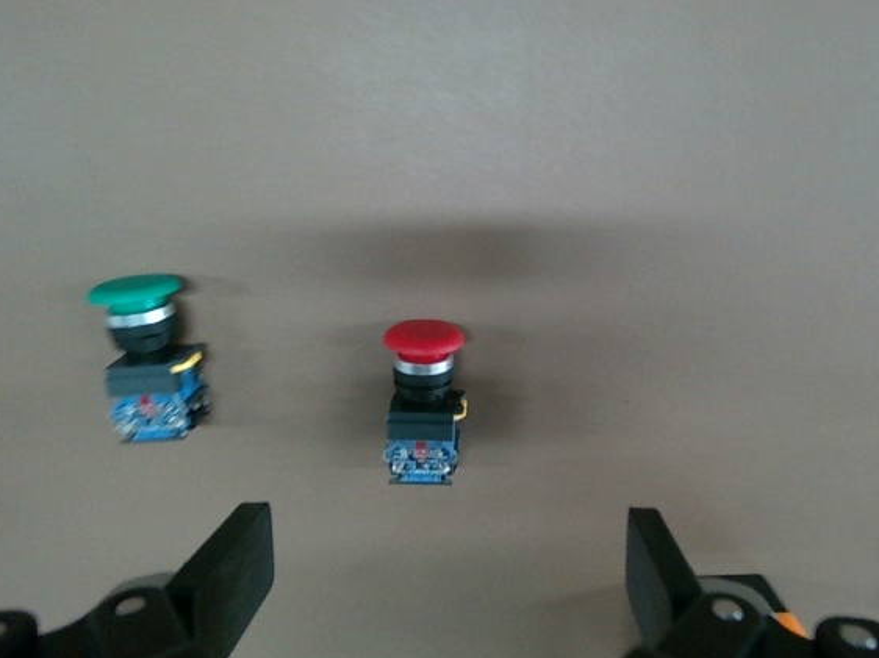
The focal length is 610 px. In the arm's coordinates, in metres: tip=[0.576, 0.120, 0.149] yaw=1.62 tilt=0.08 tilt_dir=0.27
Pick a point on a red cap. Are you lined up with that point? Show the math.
Red cap: at (419, 339)
Spot straight below the gripper: (465, 359)
Gap right in the picture ~ -0.021 m
Gap up in the picture ~ 0.017 m
Picture right, in the arm's axes = (cos(yaw), sin(yaw)) = (cos(1.62), sin(1.62)) = (-0.049, 0.999)
Picture up, in the arm's axes = (-sin(yaw), cos(yaw)) = (-0.999, -0.049)
Move = gap right * picture right + gap up * picture up = -0.021 * (-0.049, 0.999) + 0.017 * (-0.999, -0.049) = (-0.016, -0.022) m
New position = tip + move = (0.576, 0.120) + (-0.016, -0.022) = (0.560, 0.098) m
Length of the move = sqrt((-0.016)**2 + (-0.022)**2) = 0.027 m
Lined up (within 0.02 m)? 0.027 >= 0.02, so no
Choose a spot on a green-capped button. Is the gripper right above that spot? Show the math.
Green-capped button: at (141, 293)
Spot straight below the gripper: (465, 359)
Gap right in the picture ~ -0.147 m
Gap up in the picture ~ 0.043 m
Picture right, in the arm's axes = (cos(yaw), sin(yaw)) = (cos(1.62), sin(1.62)) = (-0.049, 0.999)
Picture up, in the arm's axes = (-sin(yaw), cos(yaw)) = (-0.999, -0.049)
Move = gap right * picture right + gap up * picture up = -0.147 * (-0.049, 0.999) + 0.043 * (-0.999, -0.049) = (-0.036, -0.149) m
New position = tip + move = (0.576, 0.120) + (-0.036, -0.149) = (0.540, -0.029) m
Length of the move = sqrt((-0.036)**2 + (-0.149)**2) = 0.153 m
Lined up (within 0.02 m)? 0.153 >= 0.02, so no
